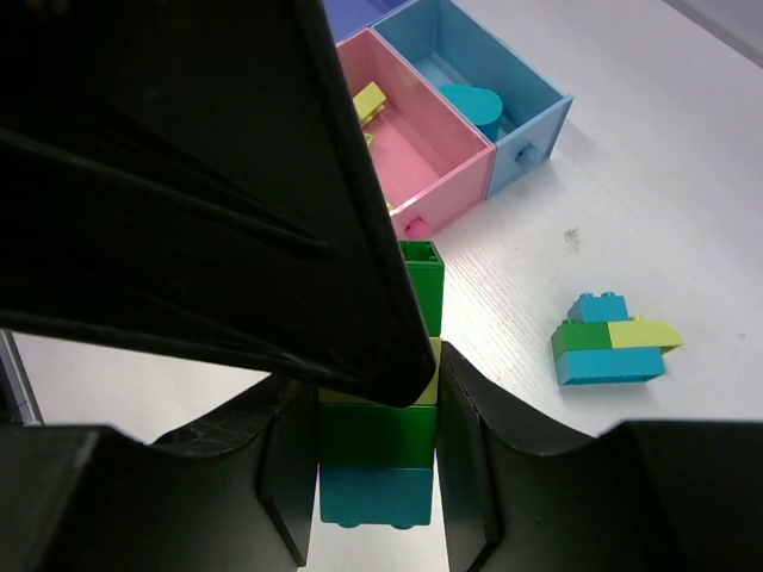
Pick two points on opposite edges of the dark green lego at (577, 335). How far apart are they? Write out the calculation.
Actual span ≈ 4.0 cm
Opposite edges: (550, 341), (608, 330)
Apparent span = √((608 - 550)² + (341 - 330)²) = 59 px
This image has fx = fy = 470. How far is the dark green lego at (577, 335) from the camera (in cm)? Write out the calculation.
Depth = focal length × actual span / apparent span = 470 × 4.0 / 59 = 31.9 cm
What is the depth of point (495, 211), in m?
0.402
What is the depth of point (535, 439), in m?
0.072
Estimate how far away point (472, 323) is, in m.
0.368
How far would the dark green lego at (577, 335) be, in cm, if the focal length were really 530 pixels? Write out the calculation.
Depth = focal length × actual span / apparent span = 530 × 4.0 / 59 = 35.9 cm
